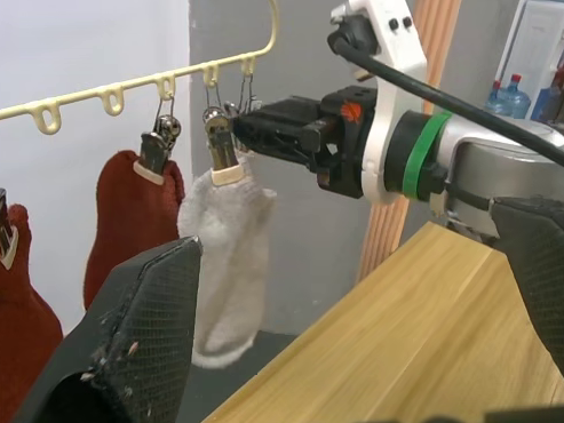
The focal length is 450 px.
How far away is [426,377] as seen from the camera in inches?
15.90

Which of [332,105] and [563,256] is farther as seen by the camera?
[332,105]

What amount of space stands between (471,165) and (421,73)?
58 mm

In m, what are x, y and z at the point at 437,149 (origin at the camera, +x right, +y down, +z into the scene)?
(0.078, -0.031, 0.223)

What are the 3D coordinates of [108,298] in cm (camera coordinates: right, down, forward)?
(-2.8, 1.4, 7.6)

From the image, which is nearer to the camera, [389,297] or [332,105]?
[332,105]

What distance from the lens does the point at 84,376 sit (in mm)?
63

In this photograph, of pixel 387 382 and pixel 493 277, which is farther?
pixel 493 277

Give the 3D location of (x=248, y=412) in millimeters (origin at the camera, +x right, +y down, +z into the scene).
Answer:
(-24, 148, 337)

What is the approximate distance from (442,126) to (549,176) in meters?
0.056

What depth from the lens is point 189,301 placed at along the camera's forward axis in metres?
0.099

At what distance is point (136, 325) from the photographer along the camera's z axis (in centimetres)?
7.3

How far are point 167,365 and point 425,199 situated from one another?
0.594 ft

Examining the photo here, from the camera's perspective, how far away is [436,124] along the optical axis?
22.4 cm

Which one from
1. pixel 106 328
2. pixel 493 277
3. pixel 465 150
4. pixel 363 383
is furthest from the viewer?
pixel 493 277

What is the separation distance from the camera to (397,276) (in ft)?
1.732

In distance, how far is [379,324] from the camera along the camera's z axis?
458 mm

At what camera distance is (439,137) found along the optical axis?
0.728ft

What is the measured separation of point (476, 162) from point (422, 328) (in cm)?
29.3

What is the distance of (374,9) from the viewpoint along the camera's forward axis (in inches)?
8.33

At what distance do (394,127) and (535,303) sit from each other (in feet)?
0.513

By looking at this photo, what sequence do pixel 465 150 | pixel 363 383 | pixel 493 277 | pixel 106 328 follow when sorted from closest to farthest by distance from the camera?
1. pixel 106 328
2. pixel 465 150
3. pixel 363 383
4. pixel 493 277
